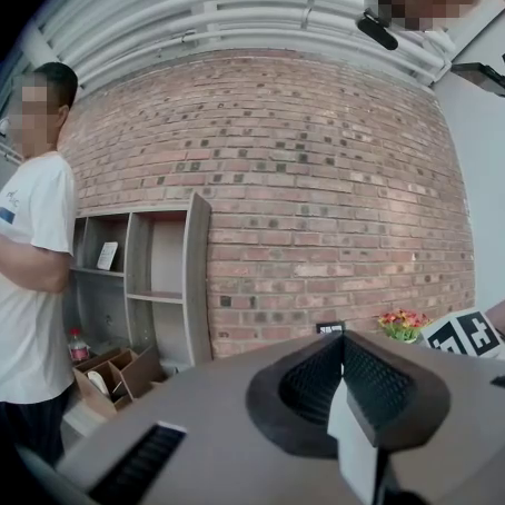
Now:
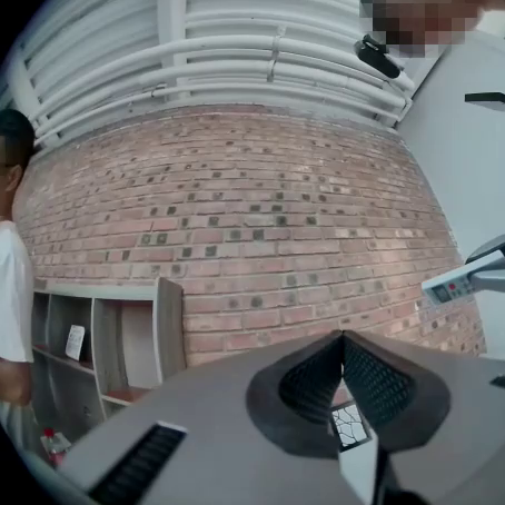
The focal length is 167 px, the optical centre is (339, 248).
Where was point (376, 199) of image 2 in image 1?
[396, 152]
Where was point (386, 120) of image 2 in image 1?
[423, 78]
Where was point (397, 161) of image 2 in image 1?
[426, 120]
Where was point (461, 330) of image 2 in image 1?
[451, 293]
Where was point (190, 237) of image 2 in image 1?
[221, 165]
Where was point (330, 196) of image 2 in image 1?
[351, 142]
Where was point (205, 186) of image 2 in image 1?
[236, 123]
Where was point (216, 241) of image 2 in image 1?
[243, 170]
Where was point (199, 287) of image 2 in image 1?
[226, 207]
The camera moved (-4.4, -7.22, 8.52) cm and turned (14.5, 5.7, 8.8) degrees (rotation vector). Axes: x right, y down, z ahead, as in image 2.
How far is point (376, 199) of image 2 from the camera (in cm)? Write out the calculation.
Match in image 1: (396, 152)
Lens distortion: too large to triangulate
Depth by eye: about 86.7 cm
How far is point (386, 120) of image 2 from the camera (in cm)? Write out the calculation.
Match in image 1: (423, 78)
Lens distortion: too large to triangulate
Depth by eye: about 135.0 cm
